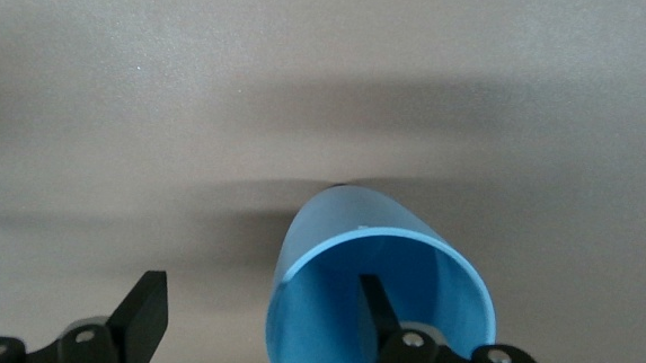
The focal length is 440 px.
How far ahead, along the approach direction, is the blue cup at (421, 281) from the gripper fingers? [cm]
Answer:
4.7cm
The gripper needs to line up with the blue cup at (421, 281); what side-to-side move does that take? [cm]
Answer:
7.5cm to the right
